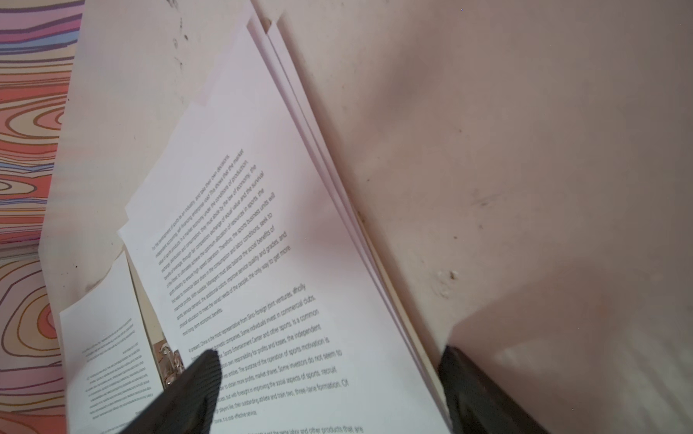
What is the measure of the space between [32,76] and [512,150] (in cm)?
56.7

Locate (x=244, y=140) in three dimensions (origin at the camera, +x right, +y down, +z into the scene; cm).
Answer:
(-5.9, -4.1, 14.6)

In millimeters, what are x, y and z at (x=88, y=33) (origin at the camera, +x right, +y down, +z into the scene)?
(-290, -194, 271)

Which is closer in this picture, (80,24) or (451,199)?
(451,199)

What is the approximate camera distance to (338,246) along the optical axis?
0.396 ft

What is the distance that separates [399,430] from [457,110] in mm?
122

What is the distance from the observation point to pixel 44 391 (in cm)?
56.6

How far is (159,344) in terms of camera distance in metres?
0.24

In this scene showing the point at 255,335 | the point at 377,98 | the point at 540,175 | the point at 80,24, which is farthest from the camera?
the point at 80,24

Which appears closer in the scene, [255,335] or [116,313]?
[255,335]

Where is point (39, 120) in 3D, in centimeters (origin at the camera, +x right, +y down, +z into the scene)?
(-49.5, -14.6, 38.3)

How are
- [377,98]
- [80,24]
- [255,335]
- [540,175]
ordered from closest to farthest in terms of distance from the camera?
[540,175]
[377,98]
[255,335]
[80,24]

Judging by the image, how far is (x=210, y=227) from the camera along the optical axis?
173mm

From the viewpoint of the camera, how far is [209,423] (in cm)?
8.4

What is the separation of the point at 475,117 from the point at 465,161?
1.3 centimetres

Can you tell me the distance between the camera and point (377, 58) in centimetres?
10.3

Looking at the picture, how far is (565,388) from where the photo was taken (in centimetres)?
8.4

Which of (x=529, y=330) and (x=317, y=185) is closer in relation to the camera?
(x=529, y=330)

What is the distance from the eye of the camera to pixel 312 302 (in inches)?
5.19

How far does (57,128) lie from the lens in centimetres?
40.6

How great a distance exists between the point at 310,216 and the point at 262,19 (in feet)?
0.32

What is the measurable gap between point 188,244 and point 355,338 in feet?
0.48

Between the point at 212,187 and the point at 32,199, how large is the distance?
684mm
